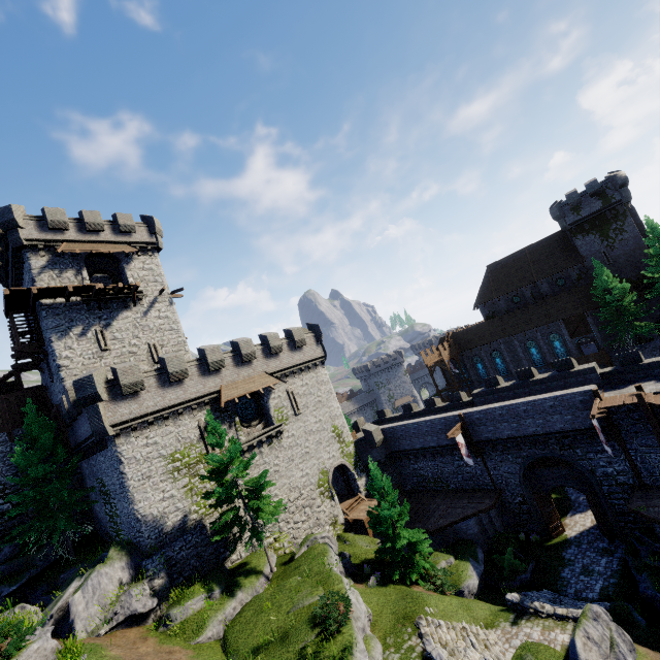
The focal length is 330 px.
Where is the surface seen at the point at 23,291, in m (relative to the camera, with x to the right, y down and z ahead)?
(-21.48, -2.71, 23.11)

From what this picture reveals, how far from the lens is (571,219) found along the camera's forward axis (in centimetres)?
4347

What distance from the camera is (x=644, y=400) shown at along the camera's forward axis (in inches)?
779

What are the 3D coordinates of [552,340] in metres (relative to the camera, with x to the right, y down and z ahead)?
(30.45, 1.48, 45.22)

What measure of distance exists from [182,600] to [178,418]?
10.5m

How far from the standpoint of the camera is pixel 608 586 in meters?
19.9

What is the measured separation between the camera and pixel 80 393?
20094mm

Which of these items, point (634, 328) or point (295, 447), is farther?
point (634, 328)

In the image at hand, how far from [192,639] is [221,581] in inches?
126

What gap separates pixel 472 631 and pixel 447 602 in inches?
79.9

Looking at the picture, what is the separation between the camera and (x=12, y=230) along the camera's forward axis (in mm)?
25062

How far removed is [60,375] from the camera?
79.8ft

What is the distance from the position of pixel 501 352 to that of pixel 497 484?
26.1 metres

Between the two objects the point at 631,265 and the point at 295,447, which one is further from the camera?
the point at 631,265

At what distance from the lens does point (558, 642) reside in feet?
51.2

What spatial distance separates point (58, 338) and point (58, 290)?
364 cm

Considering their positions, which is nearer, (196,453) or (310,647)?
(310,647)

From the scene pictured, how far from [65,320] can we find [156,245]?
1055cm

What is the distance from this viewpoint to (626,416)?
71.8 ft

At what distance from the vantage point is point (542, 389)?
27703 mm

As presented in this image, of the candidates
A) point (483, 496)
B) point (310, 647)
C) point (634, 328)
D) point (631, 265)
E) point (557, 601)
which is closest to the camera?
point (310, 647)

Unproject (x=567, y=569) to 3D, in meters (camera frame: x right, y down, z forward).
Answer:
(16.14, 16.28, 22.41)

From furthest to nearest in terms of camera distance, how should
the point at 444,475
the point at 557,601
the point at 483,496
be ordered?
the point at 444,475
the point at 483,496
the point at 557,601
